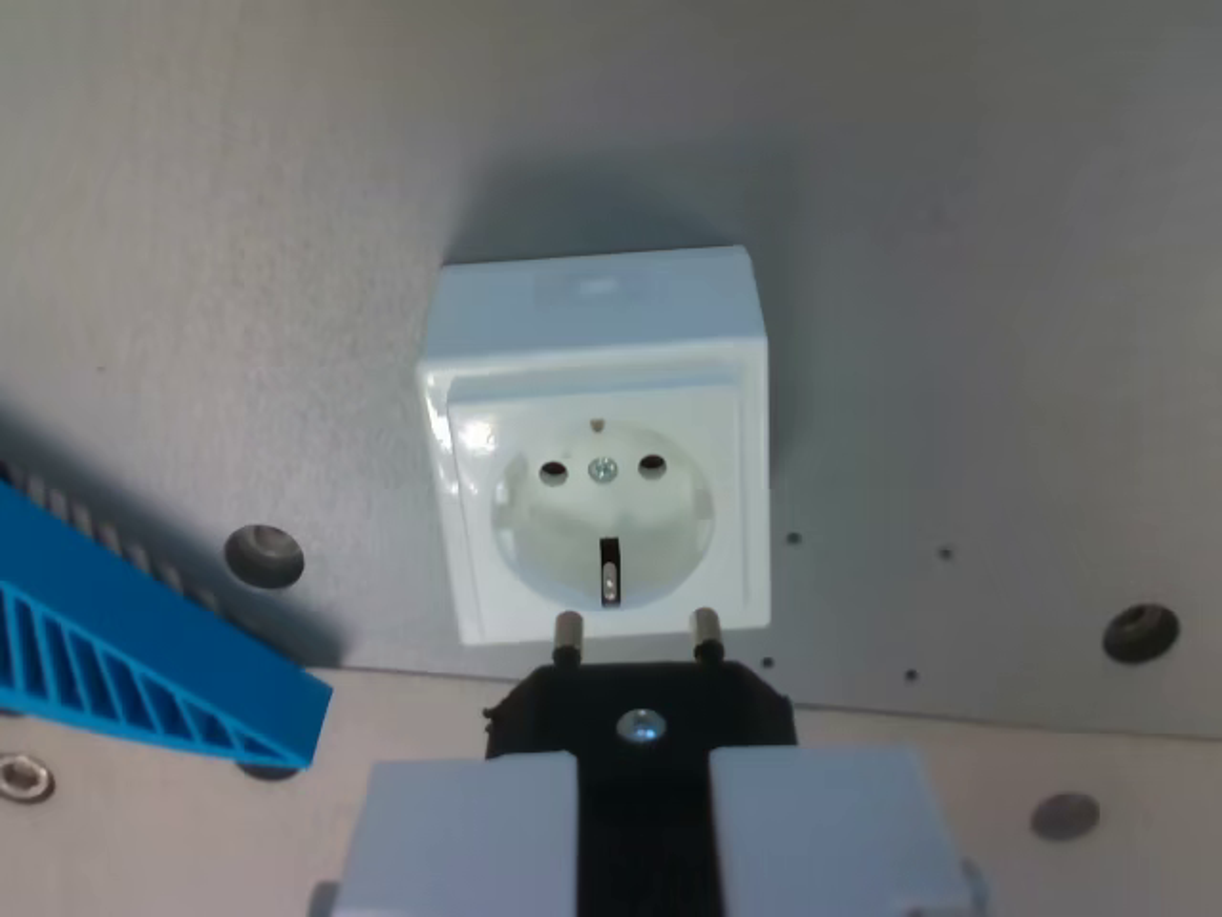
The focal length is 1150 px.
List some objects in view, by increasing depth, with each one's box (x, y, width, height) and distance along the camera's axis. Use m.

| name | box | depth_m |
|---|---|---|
| white power socket | [418, 246, 351, 398] | 0.202 |
| blue plastic part | [0, 485, 332, 285] | 0.242 |

